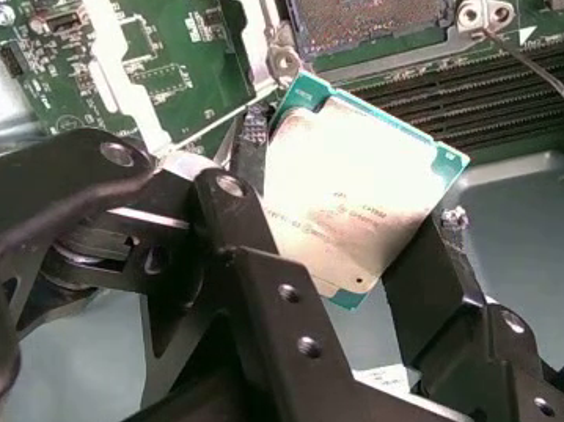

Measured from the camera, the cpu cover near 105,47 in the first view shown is 7.6 inches away.
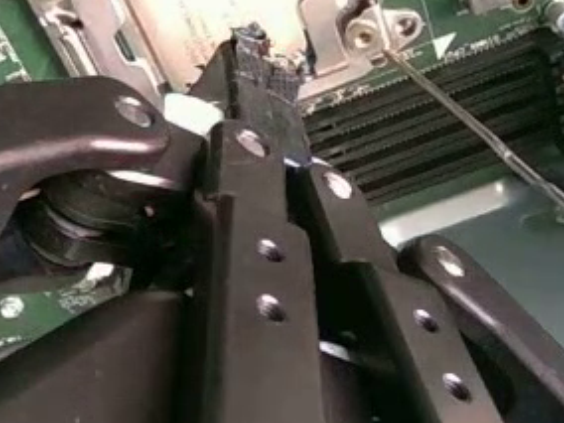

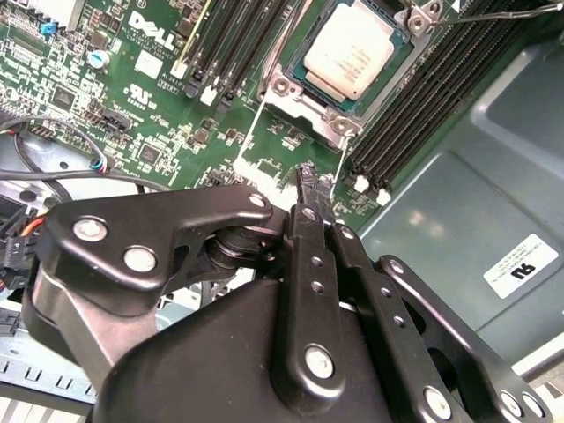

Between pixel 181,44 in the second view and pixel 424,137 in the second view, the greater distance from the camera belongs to pixel 424,137 in the second view.
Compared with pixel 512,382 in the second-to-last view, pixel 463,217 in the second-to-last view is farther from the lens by 5.5 inches.
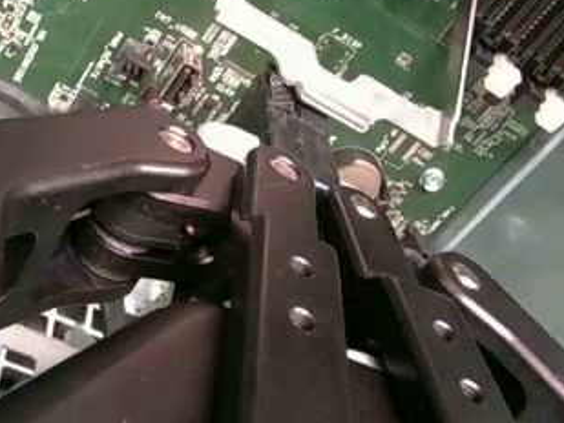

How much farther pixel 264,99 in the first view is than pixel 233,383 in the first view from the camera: 6.8 inches.
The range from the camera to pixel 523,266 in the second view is 9.2 inches.
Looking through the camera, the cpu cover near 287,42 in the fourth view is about 7.8 inches away.
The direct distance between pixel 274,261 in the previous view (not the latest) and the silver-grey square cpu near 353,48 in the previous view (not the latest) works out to 5.6 inches.
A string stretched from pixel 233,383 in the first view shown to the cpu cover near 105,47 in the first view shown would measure 5.6 inches.
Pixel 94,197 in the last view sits 4.0 inches from the camera.
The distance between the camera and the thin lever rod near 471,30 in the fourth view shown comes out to 7.7 inches.
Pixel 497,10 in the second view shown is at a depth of 8.6 inches.
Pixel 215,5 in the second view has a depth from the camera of 7.6 inches.
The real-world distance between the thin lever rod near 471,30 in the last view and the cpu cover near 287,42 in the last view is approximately 2.0 inches.
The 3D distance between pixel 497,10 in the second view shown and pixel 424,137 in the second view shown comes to 1.7 inches.
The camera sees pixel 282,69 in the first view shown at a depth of 9.4 inches.
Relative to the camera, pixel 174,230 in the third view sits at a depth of 3.3 inches.
